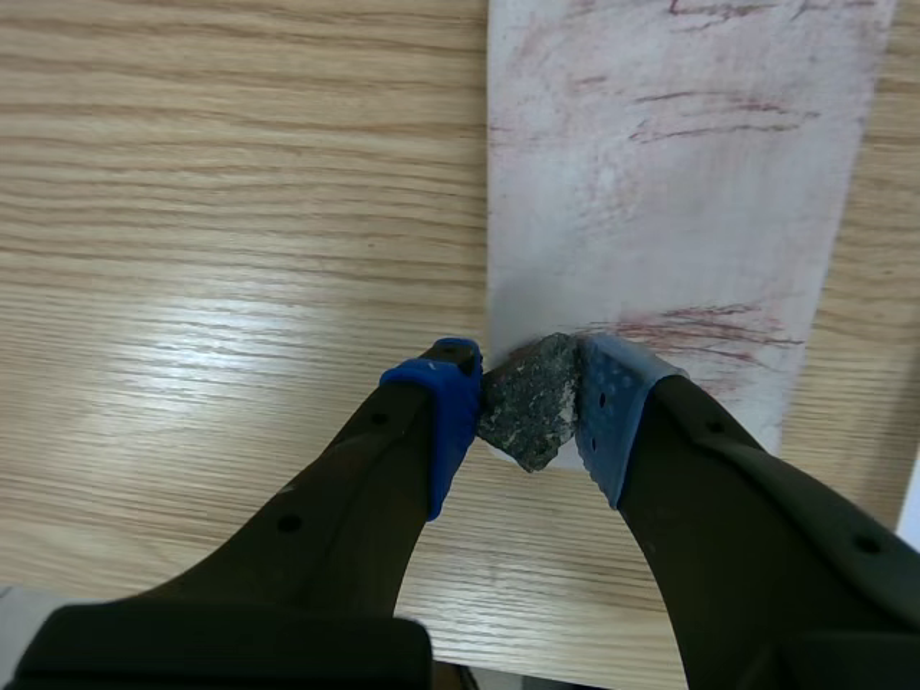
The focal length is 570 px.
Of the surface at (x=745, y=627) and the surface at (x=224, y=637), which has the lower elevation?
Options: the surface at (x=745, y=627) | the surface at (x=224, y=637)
the surface at (x=745, y=627)
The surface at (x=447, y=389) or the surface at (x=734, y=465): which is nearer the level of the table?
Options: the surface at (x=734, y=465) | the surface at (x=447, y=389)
the surface at (x=447, y=389)
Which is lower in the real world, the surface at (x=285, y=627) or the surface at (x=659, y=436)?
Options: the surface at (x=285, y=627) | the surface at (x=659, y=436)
the surface at (x=659, y=436)
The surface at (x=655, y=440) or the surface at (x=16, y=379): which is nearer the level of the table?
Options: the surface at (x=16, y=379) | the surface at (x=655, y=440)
the surface at (x=16, y=379)
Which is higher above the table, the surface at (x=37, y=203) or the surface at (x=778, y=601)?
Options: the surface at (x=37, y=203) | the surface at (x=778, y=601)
the surface at (x=778, y=601)
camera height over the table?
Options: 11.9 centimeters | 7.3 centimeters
11.9 centimeters
